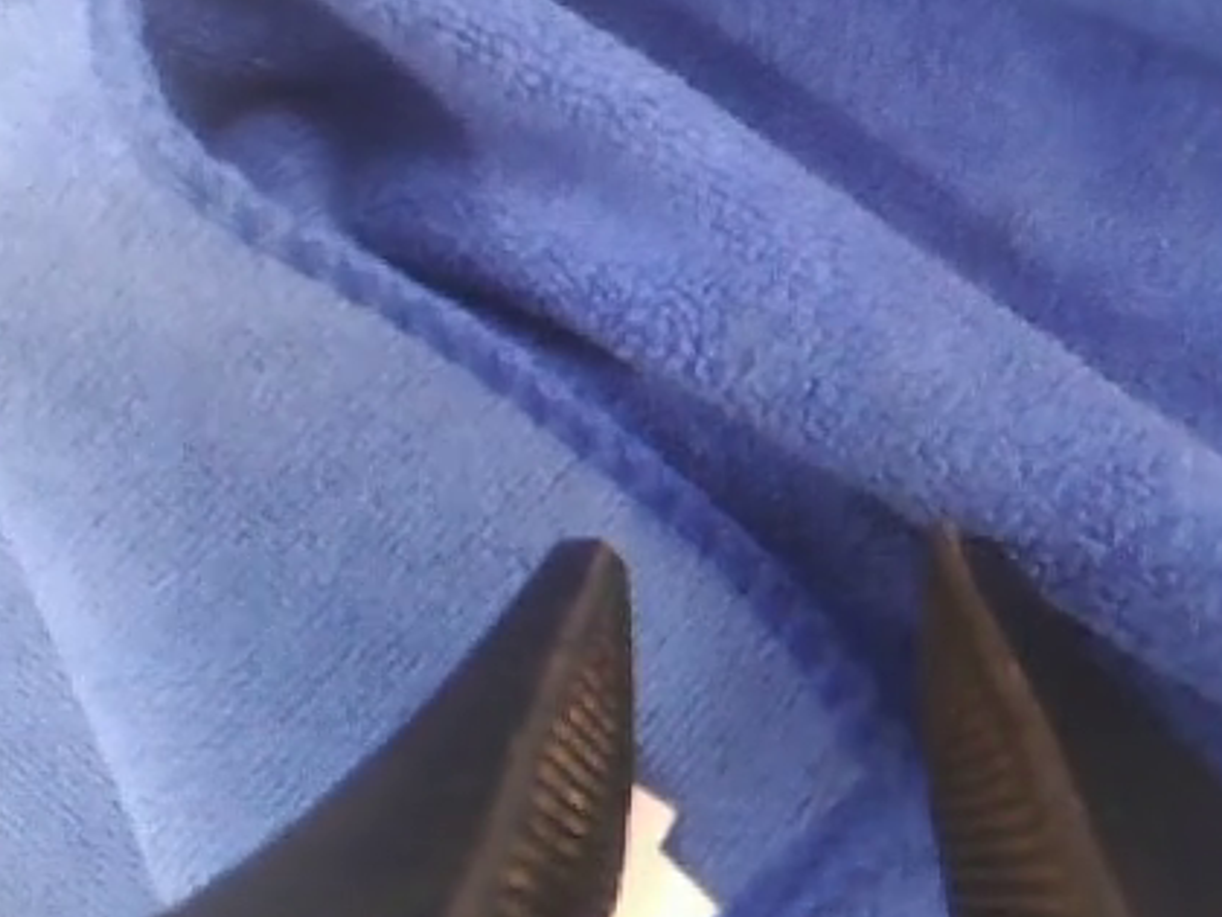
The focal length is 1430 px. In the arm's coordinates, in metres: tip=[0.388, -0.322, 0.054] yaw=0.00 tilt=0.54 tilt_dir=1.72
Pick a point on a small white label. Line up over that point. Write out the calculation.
Small white label: pixel (650, 909)
Going straight down, the gripper lands at: (775, 641)
Gap right in the image ≈ -0.011 m
Gap up in the image ≈ -0.022 m
Image right, in the arm's axes = (cos(yaw), sin(yaw)) = (cos(0.00), sin(0.00)) = (1.000, 0.000)
Image up, in the arm's axes = (-sin(yaw), cos(yaw)) = (0.000, 1.000)
Move = gap right · image right + gap up · image up = -0.011 · (1.000, 0.000) + (-0.022) · (0.000, 1.000) = (-0.011, -0.022) m
Target = tip + move = (0.388, -0.322) + (-0.011, -0.022) = (0.377, -0.344) m
Distance to move = √((-0.011)² + (-0.022)²) = 0.025 m
Lined up already (within 0.02 m)? 0.025 ≥ 0.02, so no
